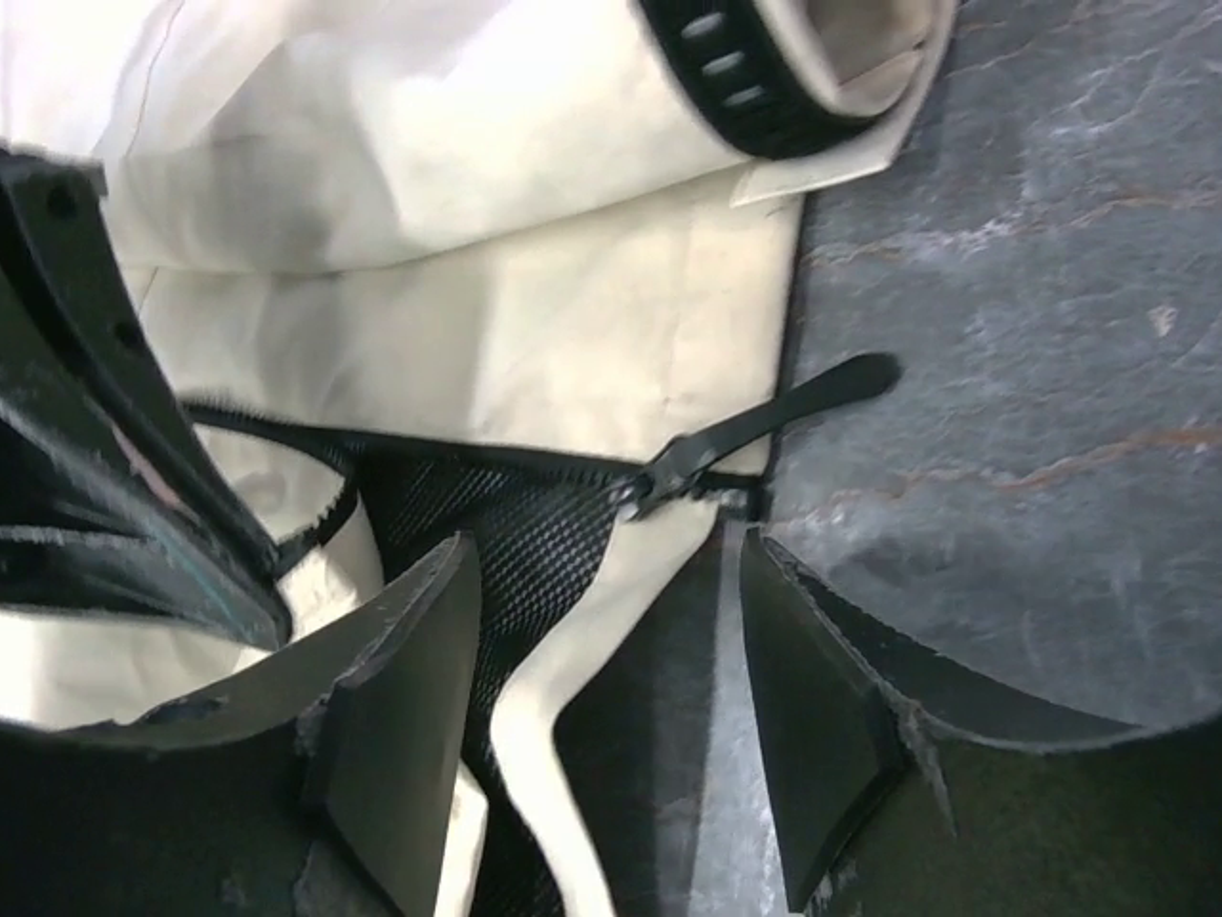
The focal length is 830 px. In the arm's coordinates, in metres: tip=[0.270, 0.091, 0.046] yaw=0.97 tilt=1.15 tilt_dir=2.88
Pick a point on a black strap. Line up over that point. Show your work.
Black strap: at (755, 104)
Where the gripper would land: (721, 559)
Offset right in the picture ≈ 0.037 m
Offset up in the picture ≈ 0.068 m
Picture right, in the arm's axes = (cos(yaw), sin(yaw)) = (cos(0.97), sin(0.97)) = (0.565, 0.825)
Picture up, in the arm's axes = (-sin(yaw), cos(yaw)) = (-0.825, 0.565)
Move = offset right * picture right + offset up * picture up = 0.037 * (0.565, 0.825) + 0.068 * (-0.825, 0.565) = (-0.035, 0.069) m
Target = tip + move = (0.270, 0.091) + (-0.035, 0.069) = (0.235, 0.160) m
Length of the move = sqrt((-0.035)^2 + 0.069^2) = 0.077 m
Lined up before moving (within 0.02 m)? 0.077 >= 0.02, so no
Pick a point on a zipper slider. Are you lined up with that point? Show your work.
Zipper slider: at (862, 377)
Where the gripper would land: (721, 559)
Offset right in the picture ≈ 0.034 m
Offset up in the picture ≈ 0.035 m
Picture right, in the arm's axes = (cos(yaw), sin(yaw)) = (cos(0.97), sin(0.97)) = (0.565, 0.825)
Picture up, in the arm's axes = (-sin(yaw), cos(yaw)) = (-0.825, 0.565)
Move = offset right * picture right + offset up * picture up = 0.034 * (0.565, 0.825) + 0.035 * (-0.825, 0.565) = (-0.010, 0.048) m
Target = tip + move = (0.270, 0.091) + (-0.010, 0.048) = (0.260, 0.139) m
Length of the move = sqrt((-0.010)^2 + 0.048^2) = 0.049 m
Lined up (within 0.02 m)? 0.049 >= 0.02, so no
